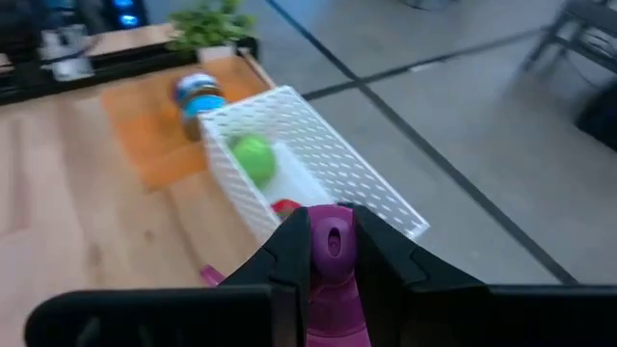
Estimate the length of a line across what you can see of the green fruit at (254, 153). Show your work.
True span ≈ 7.5 cm
Endpoints: (242, 136), (273, 177)
Apparent span = √((273 - 242)² + (177 - 136)²) = 51 px
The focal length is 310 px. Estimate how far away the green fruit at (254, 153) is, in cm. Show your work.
Distance from the camera = focal length × true span / apparent span = 310 × 7.5 / 51 = 45.6 cm
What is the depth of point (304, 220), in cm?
9.3
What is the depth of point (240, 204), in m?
0.43
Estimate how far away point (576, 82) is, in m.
2.50
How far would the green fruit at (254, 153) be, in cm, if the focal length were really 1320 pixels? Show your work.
Distance from the camera = focal length × true span / apparent span = 1320 × 7.5 / 51 = 194.1 cm
